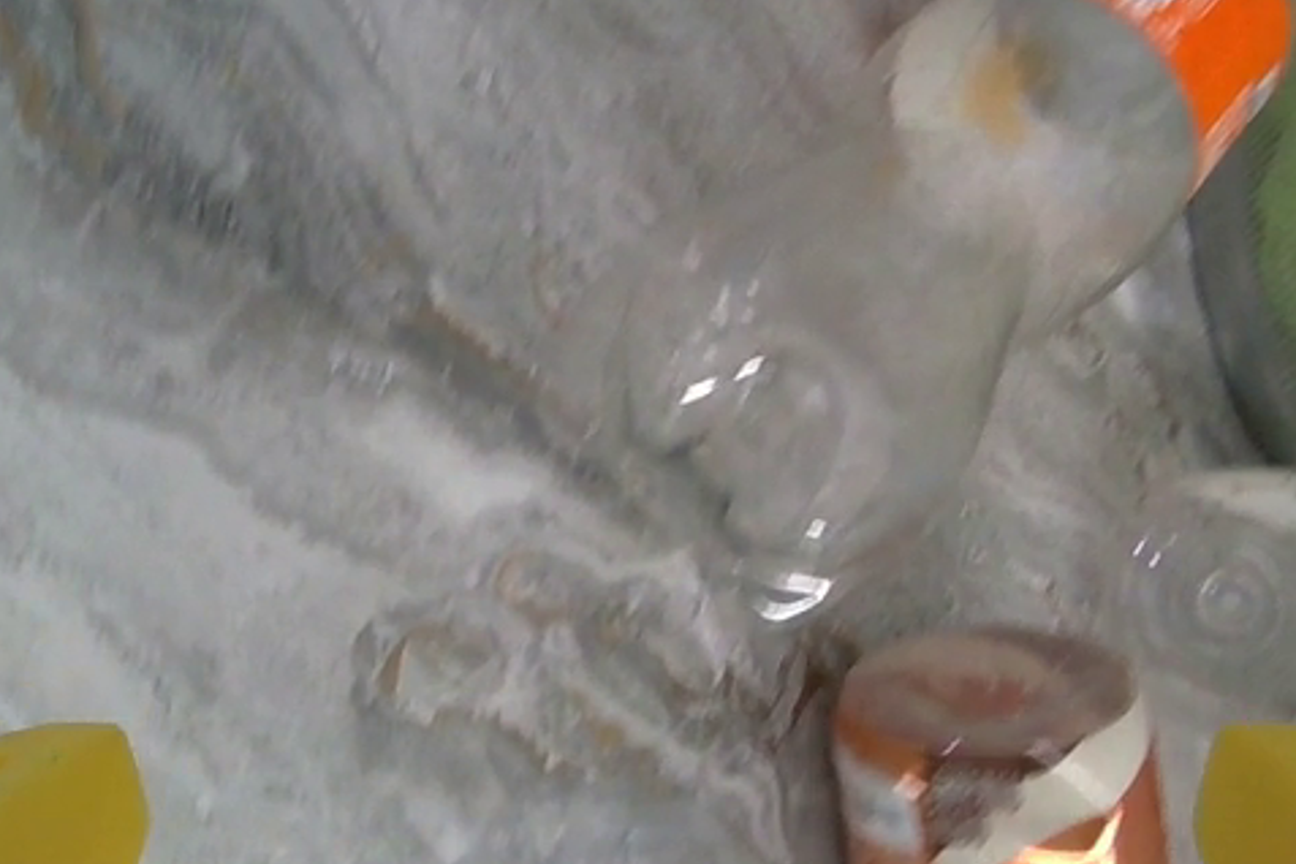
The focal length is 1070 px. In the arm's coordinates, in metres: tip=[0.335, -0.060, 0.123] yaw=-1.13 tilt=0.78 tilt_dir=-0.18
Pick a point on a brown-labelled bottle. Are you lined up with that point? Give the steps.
Brown-labelled bottle: at (1006, 832)
Going straight down, the gripper lands at: (358, 673)
Error right in the picture: about 0.096 m
Error up in the picture: about -0.026 m
Picture right, in the arm's axes = (cos(yaw), sin(yaw)) = (cos(-1.13), sin(-1.13)) = (0.427, -0.904)
Picture up, in the arm's axes = (-sin(yaw), cos(yaw)) = (0.904, 0.427)
Move = error right * picture right + error up * picture up = 0.096 * (0.427, -0.904) + (-0.026) * (0.904, 0.427) = (0.017, -0.098) m
Goal = tip + move = (0.335, -0.060) + (0.017, -0.098) = (0.352, -0.158) m
Distance to move = sqrt(0.017^2 + (-0.098)^2) = 0.099 m
Lined up (within 0.02 m)? 0.099 >= 0.02, so no
